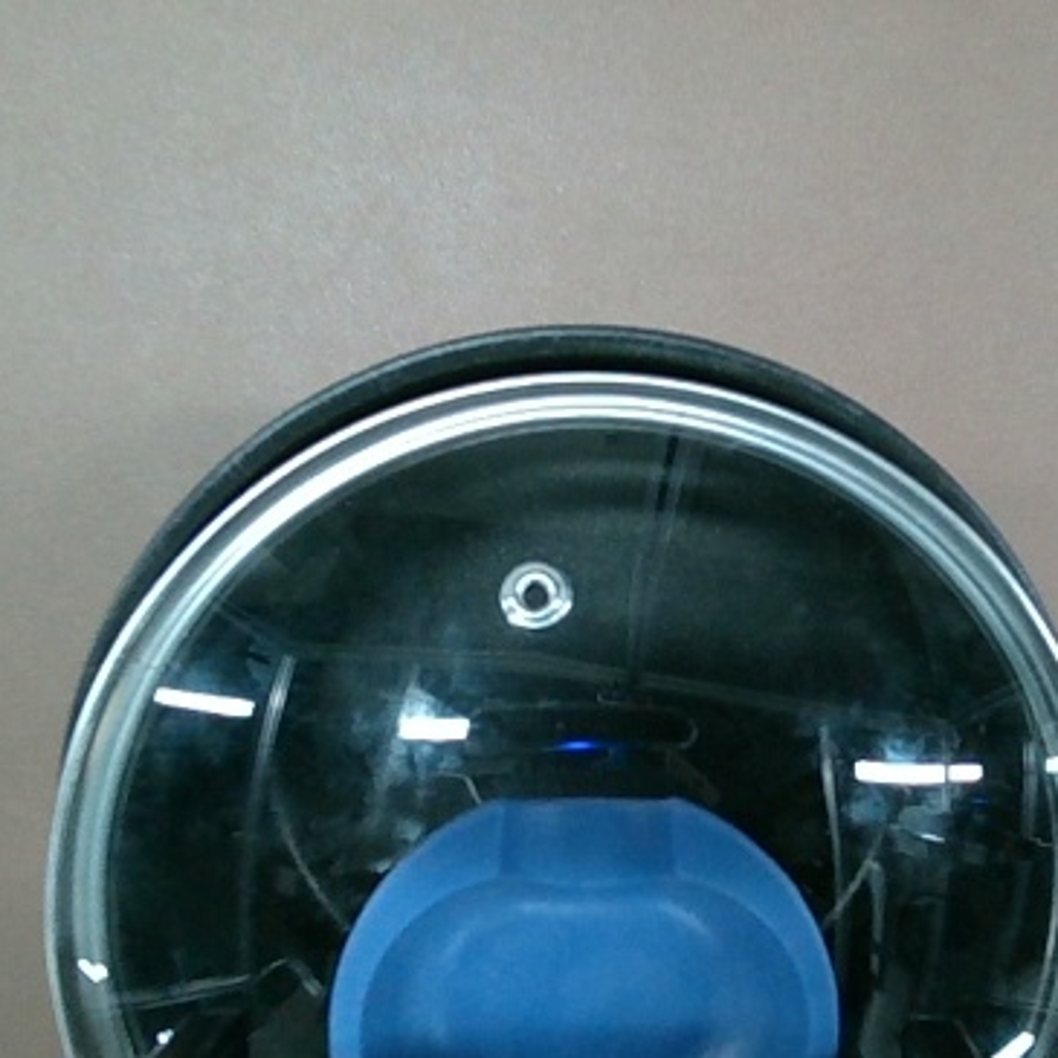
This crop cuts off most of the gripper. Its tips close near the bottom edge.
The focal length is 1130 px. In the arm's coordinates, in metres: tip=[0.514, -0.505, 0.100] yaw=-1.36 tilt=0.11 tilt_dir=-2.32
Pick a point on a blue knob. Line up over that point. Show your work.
Blue knob: pixel (584, 984)
Where the gripper would land: (579, 1040)
Gap right in the image: about 0.001 m
Gap up in the image: about 0.022 m
Image right, in the arm's axes = (cos(yaw), sin(yaw)) = (cos(-1.36), sin(-1.36)) = (0.209, -0.978)
Image up, in the arm's axes = (-sin(yaw), cos(yaw)) = (0.978, 0.209)
Move = gap right * image right + gap up * image up = 0.001 * (0.209, -0.978) + 0.022 * (0.978, 0.209) = (0.022, 0.004) m
New position = tip + move = (0.514, -0.505) + (0.022, 0.004) = (0.536, -0.501) m
Length of the move = sqrt(0.022^2 + 0.004^2) = 0.022 m
Already lined up (within 0.02 m)? 0.022 >= 0.02, so no
